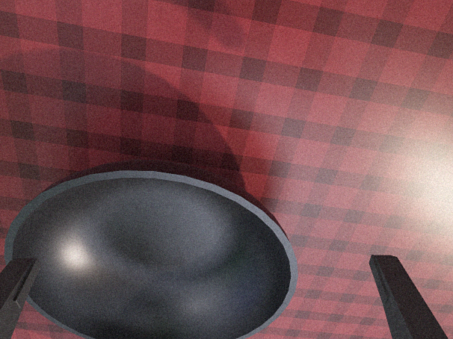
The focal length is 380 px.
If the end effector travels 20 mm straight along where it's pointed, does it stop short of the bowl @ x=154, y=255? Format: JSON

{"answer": true}

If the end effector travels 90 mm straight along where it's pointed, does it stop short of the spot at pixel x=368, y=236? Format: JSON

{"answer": false}

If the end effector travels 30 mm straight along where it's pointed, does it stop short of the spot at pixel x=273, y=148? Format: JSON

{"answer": true}

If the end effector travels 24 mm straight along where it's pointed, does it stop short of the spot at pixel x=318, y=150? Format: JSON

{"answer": true}

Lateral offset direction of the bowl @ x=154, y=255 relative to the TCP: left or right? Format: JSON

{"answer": "left"}

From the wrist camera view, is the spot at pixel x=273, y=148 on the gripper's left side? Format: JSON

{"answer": false}

